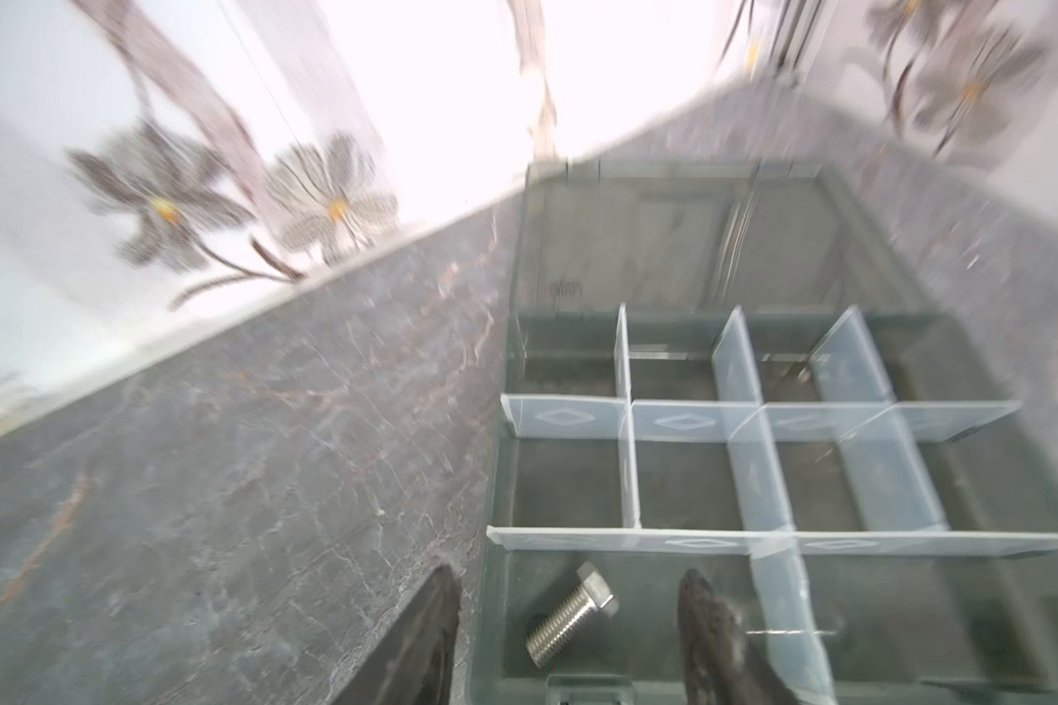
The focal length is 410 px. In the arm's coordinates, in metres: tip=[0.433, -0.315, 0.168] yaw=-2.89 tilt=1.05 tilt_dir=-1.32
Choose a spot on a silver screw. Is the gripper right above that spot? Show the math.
Silver screw: pixel (592, 596)
Spot straight below the gripper: (562, 611)
Error right in the picture: about 0.015 m
Error up in the picture: about 0.006 m
Picture right, in the arm's axes = (cos(yaw), sin(yaw)) = (cos(-2.89), sin(-2.89)) = (-0.969, -0.249)
Picture up, in the arm's axes = (-sin(yaw), cos(yaw)) = (0.249, -0.969)
Move = error right * picture right + error up * picture up = 0.015 * (-0.969, -0.249) + 0.006 * (0.249, -0.969) = (-0.013, -0.010) m
New position = tip + move = (0.433, -0.315) + (-0.013, -0.010) = (0.420, -0.325) m
Length of the move = sqrt((-0.013)^2 + (-0.010)^2) = 0.016 m
Lined up (within 0.02 m)? 0.016 < 0.02, so yes
